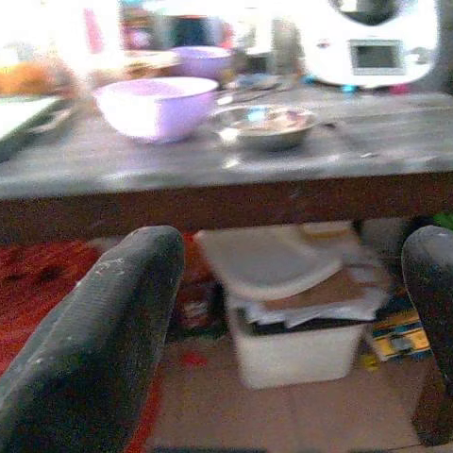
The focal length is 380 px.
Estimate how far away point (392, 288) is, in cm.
97.9
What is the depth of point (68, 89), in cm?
67.3
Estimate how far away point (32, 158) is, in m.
0.436
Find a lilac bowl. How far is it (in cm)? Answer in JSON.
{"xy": [152, 110], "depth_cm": 43.3}
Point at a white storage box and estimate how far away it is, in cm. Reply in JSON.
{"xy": [311, 356], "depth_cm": 92.9}
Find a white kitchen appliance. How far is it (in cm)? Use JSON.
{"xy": [362, 42], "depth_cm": 78.5}
